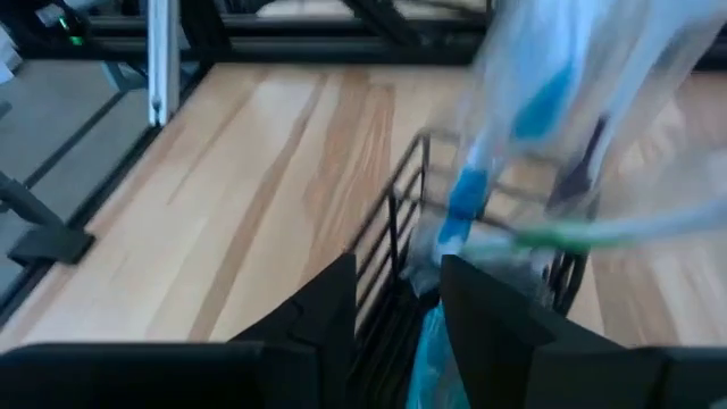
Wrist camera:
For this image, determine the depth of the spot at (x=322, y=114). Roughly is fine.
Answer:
Around 35 cm.
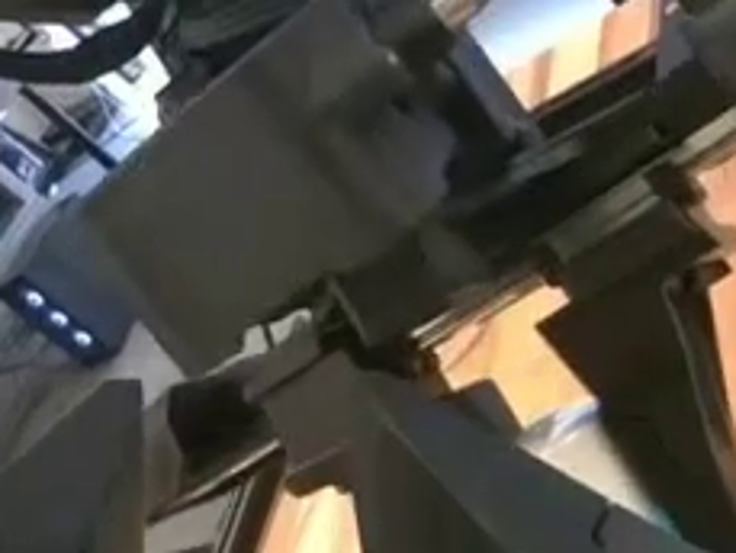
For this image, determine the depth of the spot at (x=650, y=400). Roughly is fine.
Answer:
Around 18 cm.
